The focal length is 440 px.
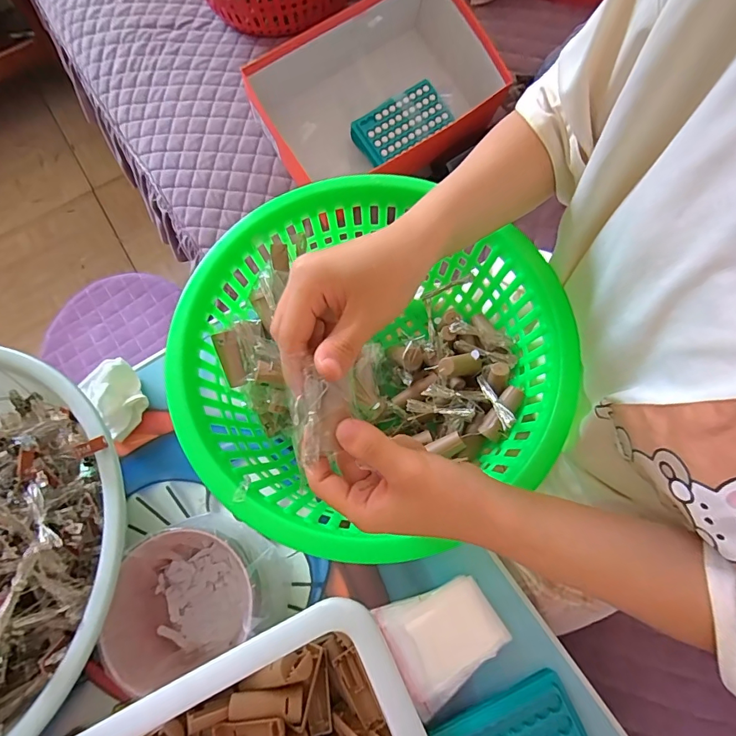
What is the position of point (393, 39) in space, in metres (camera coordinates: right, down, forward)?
(0.038, -0.485, 0.642)

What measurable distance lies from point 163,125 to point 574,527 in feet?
2.511

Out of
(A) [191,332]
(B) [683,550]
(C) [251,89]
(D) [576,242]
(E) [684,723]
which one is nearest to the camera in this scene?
(B) [683,550]

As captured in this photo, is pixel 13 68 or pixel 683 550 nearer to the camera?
pixel 683 550

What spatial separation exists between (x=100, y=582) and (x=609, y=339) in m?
0.399

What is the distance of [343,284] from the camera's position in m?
0.239

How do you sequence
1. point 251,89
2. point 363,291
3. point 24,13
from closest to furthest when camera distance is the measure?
point 363,291 < point 251,89 < point 24,13

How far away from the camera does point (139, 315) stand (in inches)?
31.05

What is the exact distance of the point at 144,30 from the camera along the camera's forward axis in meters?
0.725

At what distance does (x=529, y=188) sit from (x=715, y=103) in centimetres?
13.3

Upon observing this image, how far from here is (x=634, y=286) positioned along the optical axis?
0.271 m

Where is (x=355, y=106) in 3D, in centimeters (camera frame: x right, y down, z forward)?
(-1.9, -39.1, 64.9)

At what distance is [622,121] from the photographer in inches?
10.09

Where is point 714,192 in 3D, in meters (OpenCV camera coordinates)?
(0.171, -0.087, 0.215)

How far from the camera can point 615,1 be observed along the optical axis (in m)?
0.250

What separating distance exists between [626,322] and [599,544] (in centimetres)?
14.1

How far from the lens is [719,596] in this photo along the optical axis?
0.261 metres

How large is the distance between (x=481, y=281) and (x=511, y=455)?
0.177 metres

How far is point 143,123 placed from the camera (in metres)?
0.690

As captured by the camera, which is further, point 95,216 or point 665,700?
point 95,216

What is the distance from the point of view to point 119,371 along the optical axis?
444 mm

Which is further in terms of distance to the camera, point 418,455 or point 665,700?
point 665,700

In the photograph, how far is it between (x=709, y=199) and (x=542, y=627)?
1.150 feet
